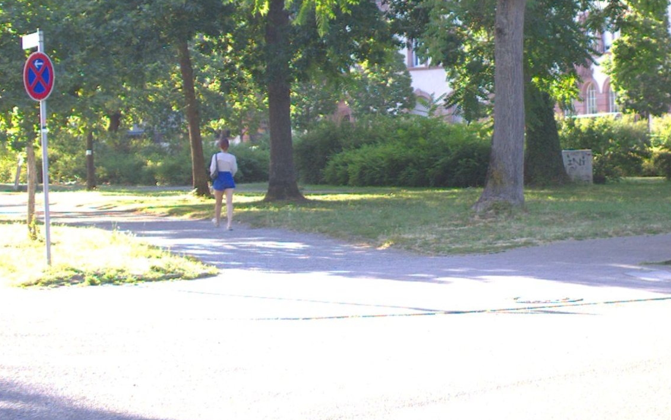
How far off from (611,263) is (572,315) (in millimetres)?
5635

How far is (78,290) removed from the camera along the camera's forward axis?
76.2ft

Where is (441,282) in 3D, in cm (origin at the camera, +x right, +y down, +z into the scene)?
(114, 77, 2184)

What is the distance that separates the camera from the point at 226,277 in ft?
79.1

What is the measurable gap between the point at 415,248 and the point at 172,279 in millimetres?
4203

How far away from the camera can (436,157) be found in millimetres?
59086

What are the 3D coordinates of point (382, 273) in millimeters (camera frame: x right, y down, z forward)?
(538, 727, 23338)

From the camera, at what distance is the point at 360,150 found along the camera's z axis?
6457cm

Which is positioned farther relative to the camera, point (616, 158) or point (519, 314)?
point (616, 158)

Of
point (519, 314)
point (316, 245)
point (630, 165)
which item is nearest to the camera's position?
point (519, 314)

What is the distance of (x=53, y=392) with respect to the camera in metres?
12.5

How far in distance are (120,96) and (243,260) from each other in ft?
19.0

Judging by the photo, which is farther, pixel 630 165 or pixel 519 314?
pixel 630 165

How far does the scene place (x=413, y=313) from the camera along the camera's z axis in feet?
62.6

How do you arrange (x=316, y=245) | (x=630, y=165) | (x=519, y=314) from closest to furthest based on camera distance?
(x=519, y=314), (x=316, y=245), (x=630, y=165)

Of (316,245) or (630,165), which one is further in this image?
(630,165)

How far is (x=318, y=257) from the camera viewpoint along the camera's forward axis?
26.4 meters

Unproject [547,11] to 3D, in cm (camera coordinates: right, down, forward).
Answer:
(381, -353, 3643)

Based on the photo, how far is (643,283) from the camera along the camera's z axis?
21137mm

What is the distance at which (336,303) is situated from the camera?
806 inches

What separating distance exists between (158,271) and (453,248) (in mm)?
3984

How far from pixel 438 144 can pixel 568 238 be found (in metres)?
33.2

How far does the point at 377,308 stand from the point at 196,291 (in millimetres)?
3449
